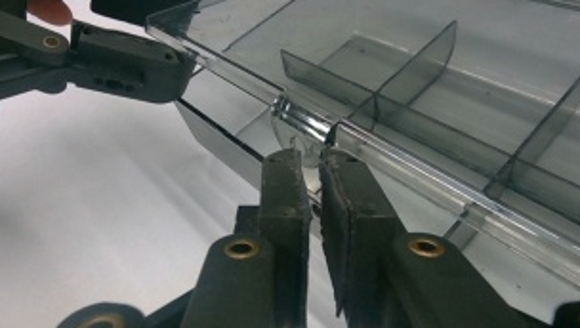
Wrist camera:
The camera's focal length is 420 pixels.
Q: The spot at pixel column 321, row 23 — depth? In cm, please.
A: 21.7
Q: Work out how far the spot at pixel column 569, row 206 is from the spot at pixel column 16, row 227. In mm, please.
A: 242
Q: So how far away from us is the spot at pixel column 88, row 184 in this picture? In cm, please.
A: 21.7
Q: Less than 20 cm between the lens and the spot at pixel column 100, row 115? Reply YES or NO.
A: NO
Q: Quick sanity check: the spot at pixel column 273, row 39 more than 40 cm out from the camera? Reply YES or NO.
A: NO
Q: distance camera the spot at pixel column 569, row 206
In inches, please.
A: 5.1
